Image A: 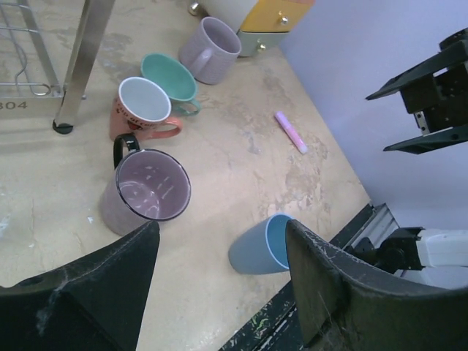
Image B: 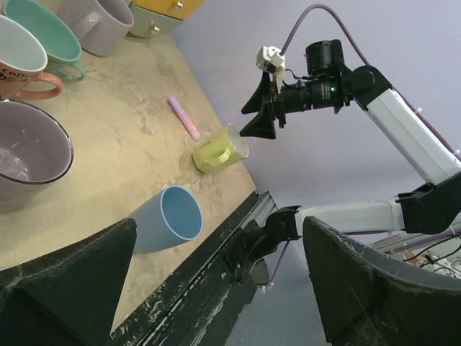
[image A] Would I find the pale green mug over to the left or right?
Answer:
Left
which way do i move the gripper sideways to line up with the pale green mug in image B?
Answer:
Left
